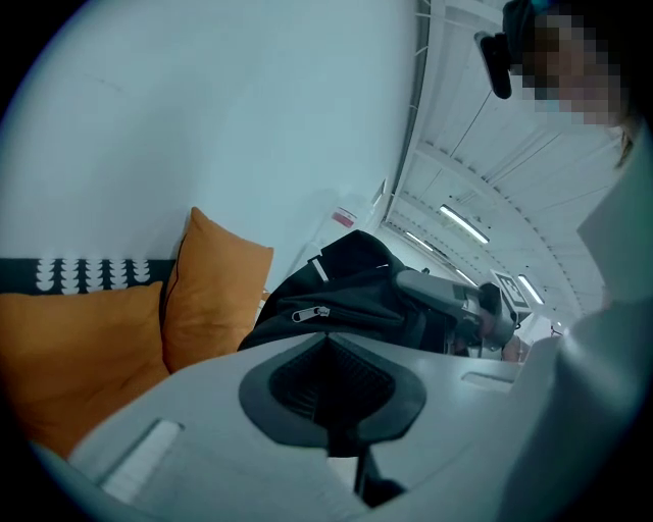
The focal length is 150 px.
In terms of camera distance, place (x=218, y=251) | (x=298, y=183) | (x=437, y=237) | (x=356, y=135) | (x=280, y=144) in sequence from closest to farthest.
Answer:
(x=218, y=251) → (x=280, y=144) → (x=298, y=183) → (x=356, y=135) → (x=437, y=237)

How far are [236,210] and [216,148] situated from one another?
24.8cm

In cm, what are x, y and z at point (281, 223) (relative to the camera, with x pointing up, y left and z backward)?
(19.6, 25.6, -84.8)

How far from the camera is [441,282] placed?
15.8 cm

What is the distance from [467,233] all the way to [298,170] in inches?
190.78

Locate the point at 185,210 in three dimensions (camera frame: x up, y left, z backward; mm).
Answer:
(148, 437, -369)

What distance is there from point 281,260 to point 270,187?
1.880ft

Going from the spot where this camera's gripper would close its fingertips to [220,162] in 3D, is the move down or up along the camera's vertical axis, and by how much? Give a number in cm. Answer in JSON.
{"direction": "up", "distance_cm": 35.3}

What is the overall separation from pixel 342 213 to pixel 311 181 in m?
0.409

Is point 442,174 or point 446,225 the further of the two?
point 446,225

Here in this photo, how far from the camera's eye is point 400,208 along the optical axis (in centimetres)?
474.3

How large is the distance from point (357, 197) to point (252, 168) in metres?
0.878

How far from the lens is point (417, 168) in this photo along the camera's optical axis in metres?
2.603

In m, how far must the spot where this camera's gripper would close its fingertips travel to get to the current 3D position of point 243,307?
0.561

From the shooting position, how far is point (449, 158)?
177.9cm

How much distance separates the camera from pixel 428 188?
9.695ft

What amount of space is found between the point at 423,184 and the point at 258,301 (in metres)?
3.850

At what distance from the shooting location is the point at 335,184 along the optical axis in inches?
43.44

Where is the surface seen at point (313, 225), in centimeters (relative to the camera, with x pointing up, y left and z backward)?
(26.0, 9.9, -121.6)

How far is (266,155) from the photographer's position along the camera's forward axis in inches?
19.96

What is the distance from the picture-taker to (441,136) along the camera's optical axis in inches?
61.39

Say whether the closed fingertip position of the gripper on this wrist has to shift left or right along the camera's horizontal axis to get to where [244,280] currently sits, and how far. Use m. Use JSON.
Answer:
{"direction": "left", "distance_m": 0.318}

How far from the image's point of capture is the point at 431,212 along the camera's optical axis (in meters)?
3.615

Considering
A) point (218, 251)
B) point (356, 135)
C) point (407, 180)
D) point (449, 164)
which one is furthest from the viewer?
point (407, 180)

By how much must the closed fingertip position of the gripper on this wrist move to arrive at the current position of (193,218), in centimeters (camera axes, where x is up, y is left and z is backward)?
(17.1, 40.4, -25.9)

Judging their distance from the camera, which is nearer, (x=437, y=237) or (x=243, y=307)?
(x=243, y=307)
